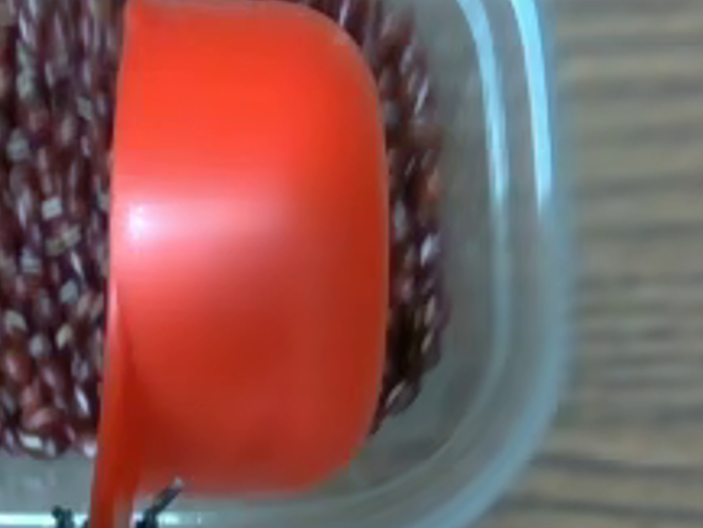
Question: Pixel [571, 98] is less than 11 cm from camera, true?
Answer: No

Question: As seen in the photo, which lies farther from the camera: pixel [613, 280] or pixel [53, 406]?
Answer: pixel [613, 280]

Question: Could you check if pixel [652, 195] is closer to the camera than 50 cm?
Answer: Yes

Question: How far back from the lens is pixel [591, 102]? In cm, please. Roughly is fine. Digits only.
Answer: 23

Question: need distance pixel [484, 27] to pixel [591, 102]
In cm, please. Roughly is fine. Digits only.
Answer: 7

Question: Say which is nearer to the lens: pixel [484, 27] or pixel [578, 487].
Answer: pixel [484, 27]

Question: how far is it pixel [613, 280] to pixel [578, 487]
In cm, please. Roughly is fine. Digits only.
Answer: 4

